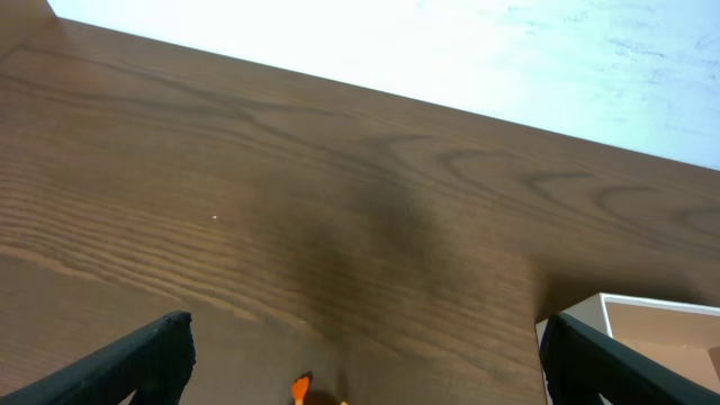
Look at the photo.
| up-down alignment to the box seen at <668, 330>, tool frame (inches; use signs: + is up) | -7.0 |
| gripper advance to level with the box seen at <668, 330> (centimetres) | 17.7 |
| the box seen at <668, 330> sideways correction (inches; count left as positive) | -11.0 |
